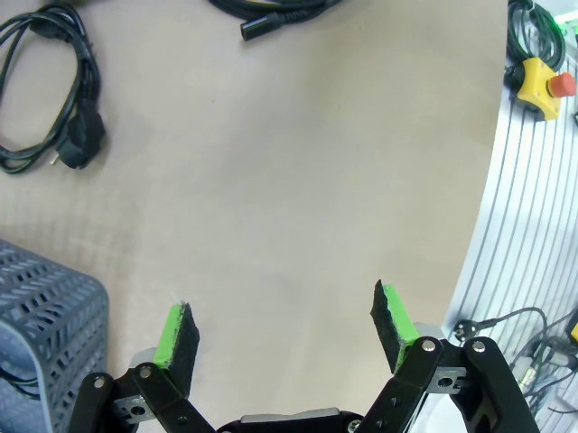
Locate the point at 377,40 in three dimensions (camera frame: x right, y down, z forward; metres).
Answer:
(0.076, -0.156, 0.246)

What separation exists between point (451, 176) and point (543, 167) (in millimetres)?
332

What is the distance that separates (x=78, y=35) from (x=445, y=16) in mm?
336

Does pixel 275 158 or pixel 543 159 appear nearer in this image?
pixel 275 158

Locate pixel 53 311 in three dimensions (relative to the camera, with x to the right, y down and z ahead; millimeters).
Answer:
(-154, 59, 170)

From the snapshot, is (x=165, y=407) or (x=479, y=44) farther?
(x=479, y=44)

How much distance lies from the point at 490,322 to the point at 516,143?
280mm

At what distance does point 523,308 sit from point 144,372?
59.5cm

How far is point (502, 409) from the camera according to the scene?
2.45 inches

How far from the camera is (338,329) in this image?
0.273 meters

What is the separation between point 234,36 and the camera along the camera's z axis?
9.26 inches

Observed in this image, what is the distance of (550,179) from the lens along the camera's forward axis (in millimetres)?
435

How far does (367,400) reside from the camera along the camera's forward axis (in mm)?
287

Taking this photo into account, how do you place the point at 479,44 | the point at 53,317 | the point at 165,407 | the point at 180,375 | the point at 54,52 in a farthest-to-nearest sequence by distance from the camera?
1. the point at 479,44
2. the point at 54,52
3. the point at 53,317
4. the point at 180,375
5. the point at 165,407

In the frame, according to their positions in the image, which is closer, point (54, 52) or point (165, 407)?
point (165, 407)

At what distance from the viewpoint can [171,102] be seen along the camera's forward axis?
0.778 feet

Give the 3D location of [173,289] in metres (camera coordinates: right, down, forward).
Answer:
(-0.095, 0.056, 0.255)

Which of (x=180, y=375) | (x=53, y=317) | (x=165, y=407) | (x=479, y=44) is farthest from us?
(x=479, y=44)

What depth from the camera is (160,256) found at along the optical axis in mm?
251

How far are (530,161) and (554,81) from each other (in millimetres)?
140

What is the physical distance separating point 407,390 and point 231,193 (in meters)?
0.202

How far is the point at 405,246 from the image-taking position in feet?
0.887

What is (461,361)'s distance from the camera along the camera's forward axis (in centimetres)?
9.0
